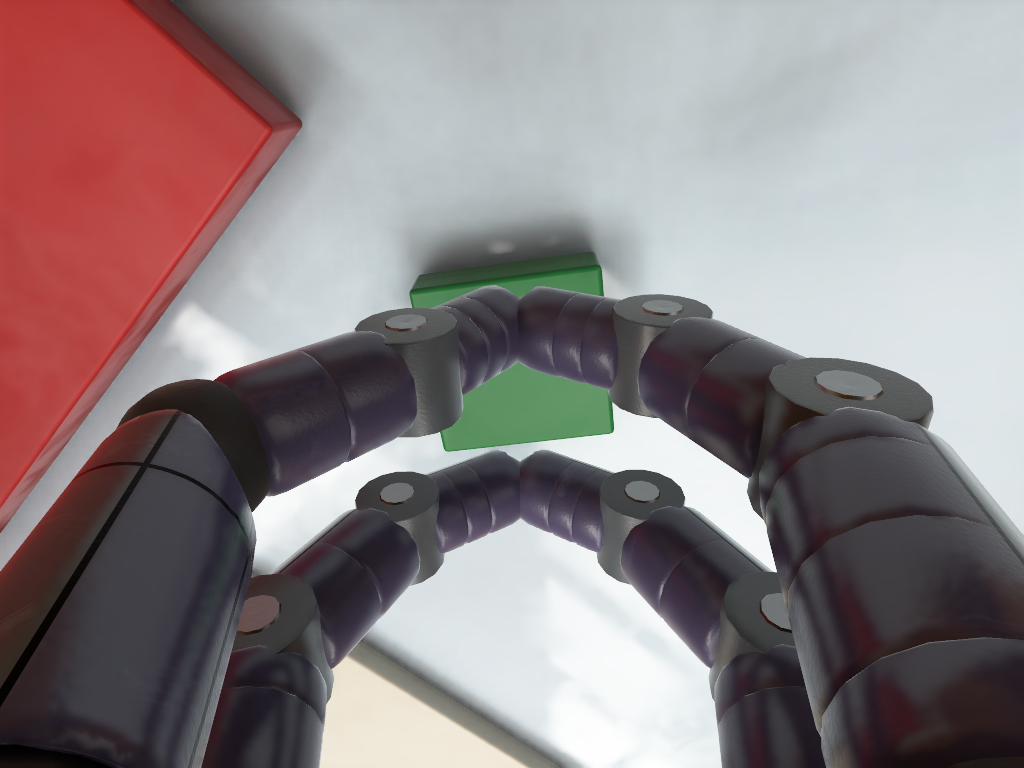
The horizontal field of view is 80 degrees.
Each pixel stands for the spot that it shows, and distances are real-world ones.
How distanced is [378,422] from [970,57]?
0.232 metres

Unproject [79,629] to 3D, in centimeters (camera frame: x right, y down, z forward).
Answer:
(-3.5, 2.0, 5.0)

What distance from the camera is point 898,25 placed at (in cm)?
19.9

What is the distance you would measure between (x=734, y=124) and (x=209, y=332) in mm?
218

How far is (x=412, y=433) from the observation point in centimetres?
11.5

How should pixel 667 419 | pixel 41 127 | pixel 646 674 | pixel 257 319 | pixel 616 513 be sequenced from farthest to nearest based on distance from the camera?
pixel 646 674, pixel 257 319, pixel 41 127, pixel 616 513, pixel 667 419

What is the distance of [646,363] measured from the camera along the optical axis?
11.1 cm

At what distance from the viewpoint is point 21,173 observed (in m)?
0.196

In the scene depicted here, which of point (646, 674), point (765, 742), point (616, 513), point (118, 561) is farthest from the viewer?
point (646, 674)

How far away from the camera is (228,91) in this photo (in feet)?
0.605

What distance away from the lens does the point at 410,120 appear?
214 mm

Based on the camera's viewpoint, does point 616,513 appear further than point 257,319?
No

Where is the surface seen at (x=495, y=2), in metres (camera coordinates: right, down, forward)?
(-0.005, -0.124, 0.198)

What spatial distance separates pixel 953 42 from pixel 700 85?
0.082 meters

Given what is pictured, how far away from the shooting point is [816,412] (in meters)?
0.080

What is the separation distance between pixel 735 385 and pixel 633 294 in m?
0.151

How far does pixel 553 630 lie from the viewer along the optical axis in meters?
0.324

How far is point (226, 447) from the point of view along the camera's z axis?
8.5cm

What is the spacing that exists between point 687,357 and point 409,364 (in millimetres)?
48

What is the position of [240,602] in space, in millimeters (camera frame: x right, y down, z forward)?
(-30, 24, 68)

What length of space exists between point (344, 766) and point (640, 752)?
0.176 m

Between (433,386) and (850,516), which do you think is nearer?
(850,516)

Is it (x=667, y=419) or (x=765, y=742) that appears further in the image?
(x=667, y=419)
